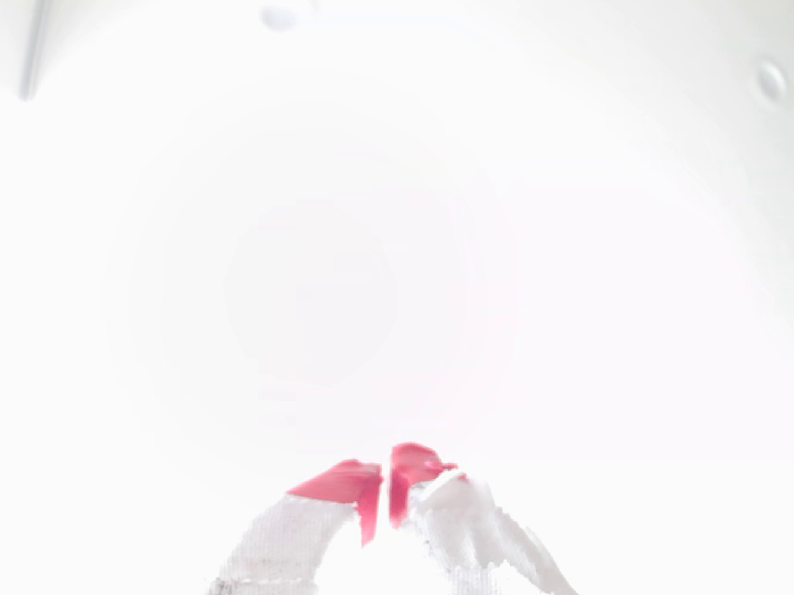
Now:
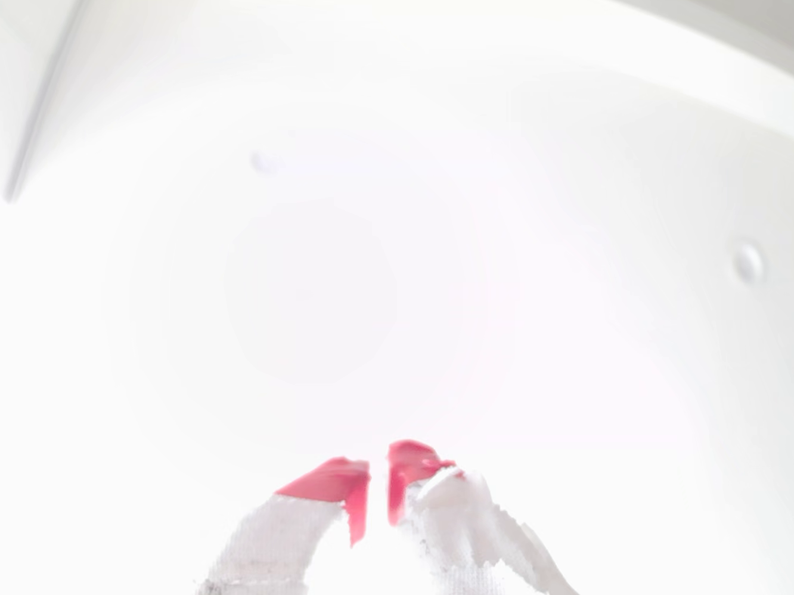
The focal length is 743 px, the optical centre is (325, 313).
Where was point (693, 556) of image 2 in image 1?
[760, 354]
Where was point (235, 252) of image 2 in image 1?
[219, 74]
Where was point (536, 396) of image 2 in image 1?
[566, 183]
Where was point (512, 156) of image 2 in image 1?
out of view
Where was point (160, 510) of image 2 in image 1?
[179, 361]
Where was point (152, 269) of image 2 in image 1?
[135, 108]
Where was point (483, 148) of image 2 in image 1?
out of view
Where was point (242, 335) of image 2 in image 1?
[238, 157]
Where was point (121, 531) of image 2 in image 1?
[142, 392]
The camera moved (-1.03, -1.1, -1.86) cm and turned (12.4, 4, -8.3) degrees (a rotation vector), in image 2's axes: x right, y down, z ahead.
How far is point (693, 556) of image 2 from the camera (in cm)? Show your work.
Same point in image 1: (760, 354)
Lens distortion: too large to triangulate
Depth ≈ 22.0 cm
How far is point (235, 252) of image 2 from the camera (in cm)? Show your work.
Same point in image 1: (219, 74)
Lens distortion: too large to triangulate
Depth ≈ 23.5 cm
